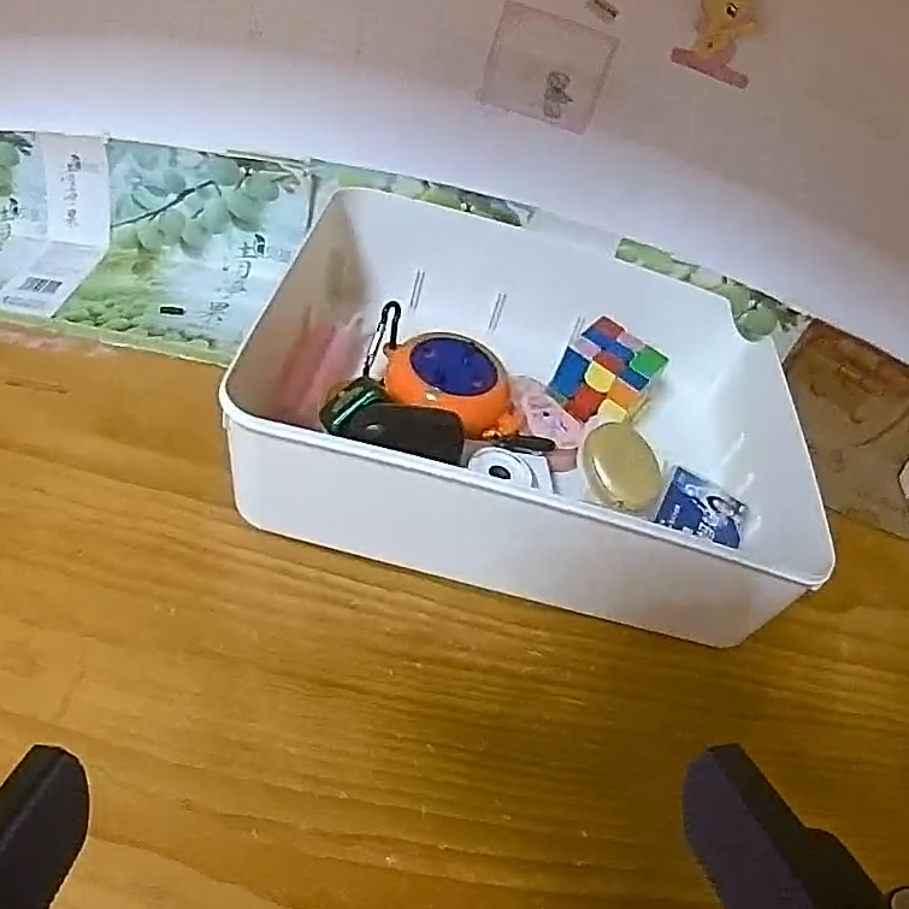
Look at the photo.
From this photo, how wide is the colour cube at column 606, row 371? 0.057 metres
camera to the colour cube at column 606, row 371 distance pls 0.430 metres
